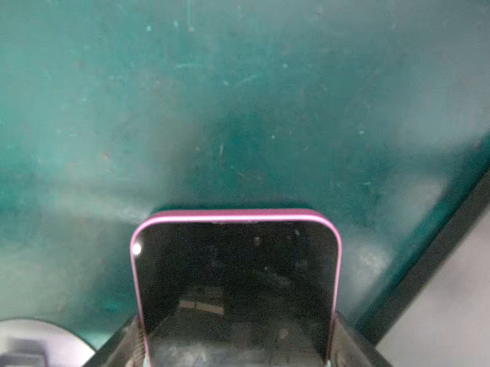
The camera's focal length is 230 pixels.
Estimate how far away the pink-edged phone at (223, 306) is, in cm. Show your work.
Actual size ≈ 7.3 cm
Edge pixels: (138, 306), (334, 306)
Size in pixels = 334 - 138 = 196 px
Distance from the camera = focal length × actual size / size in pixels = 230 × 7.3 / 196 = 8.6 cm
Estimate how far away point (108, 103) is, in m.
0.077
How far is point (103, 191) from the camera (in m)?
0.085
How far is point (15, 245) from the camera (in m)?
0.091
